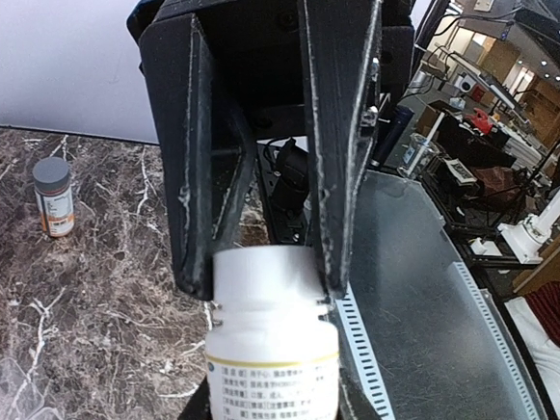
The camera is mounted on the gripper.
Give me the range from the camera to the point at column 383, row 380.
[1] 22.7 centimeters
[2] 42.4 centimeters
[2] 42.4 centimeters
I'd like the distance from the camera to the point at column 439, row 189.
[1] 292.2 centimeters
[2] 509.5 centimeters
[1] 292.2 centimeters
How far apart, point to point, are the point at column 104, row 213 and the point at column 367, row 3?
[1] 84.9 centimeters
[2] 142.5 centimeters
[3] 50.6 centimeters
[3] 50.6 centimeters
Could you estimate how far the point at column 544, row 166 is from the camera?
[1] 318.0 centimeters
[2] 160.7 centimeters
[1] 318.0 centimeters
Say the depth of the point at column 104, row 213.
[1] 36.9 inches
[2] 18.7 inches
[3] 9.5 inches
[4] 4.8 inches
[2] 18.7 inches
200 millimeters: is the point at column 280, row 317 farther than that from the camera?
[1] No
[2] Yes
[1] No
